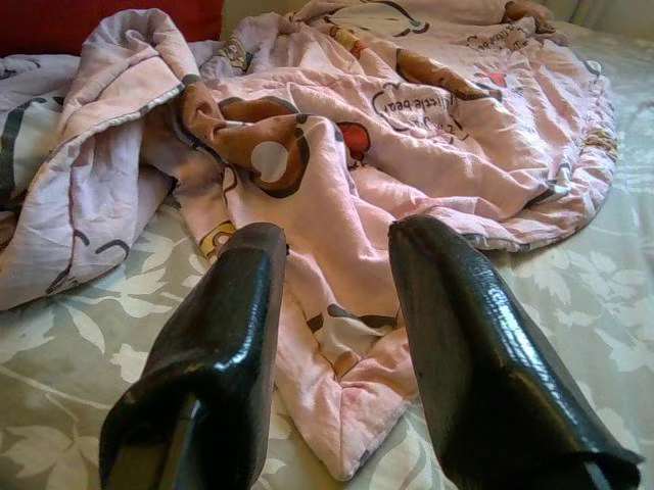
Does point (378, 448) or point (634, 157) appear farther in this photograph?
point (634, 157)

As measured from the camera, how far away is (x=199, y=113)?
400mm

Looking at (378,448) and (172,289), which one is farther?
(172,289)

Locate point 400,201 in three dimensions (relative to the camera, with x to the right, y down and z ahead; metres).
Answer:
(0.077, -0.038, 0.409)

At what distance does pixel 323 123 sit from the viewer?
0.401 metres

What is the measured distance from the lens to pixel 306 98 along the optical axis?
49.1 centimetres

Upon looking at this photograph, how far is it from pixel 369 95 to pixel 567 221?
30.5 cm

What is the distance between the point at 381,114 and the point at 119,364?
1.455 feet

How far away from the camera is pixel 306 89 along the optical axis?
499mm

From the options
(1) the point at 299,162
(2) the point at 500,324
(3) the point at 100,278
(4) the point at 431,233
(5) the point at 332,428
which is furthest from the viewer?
(1) the point at 299,162

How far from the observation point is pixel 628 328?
14.56 inches

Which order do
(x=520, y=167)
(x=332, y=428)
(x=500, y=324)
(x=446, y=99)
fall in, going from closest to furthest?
(x=500, y=324) < (x=332, y=428) < (x=520, y=167) < (x=446, y=99)

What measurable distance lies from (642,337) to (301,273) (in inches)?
12.25

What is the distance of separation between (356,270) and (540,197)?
268 mm

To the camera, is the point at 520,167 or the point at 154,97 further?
the point at 520,167

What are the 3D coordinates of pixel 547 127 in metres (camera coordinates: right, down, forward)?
(0.345, -0.172, 0.624)

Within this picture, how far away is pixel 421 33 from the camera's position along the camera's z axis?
87.8 cm

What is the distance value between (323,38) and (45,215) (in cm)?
63.2

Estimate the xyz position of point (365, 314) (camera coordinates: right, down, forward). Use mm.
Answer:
(32, 57, 311)

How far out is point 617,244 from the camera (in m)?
0.462

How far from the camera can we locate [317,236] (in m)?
0.348

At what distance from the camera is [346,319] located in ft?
0.991

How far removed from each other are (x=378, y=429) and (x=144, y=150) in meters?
0.327
